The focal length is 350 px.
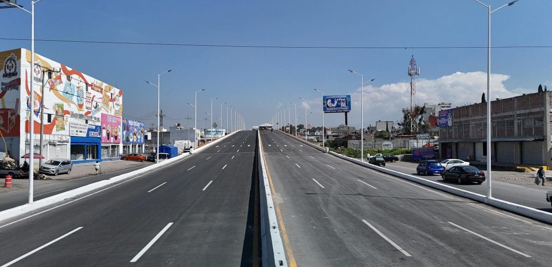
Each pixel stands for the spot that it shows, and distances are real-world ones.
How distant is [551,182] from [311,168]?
18368mm

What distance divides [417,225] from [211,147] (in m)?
52.3

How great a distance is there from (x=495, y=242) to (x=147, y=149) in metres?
78.7

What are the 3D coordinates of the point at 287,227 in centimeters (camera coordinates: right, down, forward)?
(37, 294, 1085)

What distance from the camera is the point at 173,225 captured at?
38.0 ft

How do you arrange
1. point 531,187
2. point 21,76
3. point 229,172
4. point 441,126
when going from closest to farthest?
point 531,187 < point 229,172 < point 21,76 < point 441,126

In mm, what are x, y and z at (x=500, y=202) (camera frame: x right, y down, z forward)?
(9550, 2925, 14720)

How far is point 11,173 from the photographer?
29486mm

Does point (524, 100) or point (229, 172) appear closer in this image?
point (229, 172)

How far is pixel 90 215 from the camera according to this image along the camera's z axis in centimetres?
1342

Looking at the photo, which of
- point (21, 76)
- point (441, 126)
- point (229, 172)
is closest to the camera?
point (229, 172)

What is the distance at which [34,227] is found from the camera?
38.3 ft

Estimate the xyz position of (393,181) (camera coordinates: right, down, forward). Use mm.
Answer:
(8180, 3361, 24116)

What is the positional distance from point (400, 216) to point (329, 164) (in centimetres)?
2347

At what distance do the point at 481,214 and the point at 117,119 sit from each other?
187 ft

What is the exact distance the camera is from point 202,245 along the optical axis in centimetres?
927

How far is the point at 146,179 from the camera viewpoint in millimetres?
26010

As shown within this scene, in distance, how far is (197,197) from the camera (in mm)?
17343

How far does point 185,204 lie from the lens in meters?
15.5

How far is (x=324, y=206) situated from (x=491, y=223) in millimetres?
5907

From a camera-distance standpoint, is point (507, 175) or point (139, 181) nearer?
point (139, 181)

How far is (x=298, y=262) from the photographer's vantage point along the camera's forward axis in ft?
25.1

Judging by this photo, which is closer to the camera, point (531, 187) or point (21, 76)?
point (531, 187)
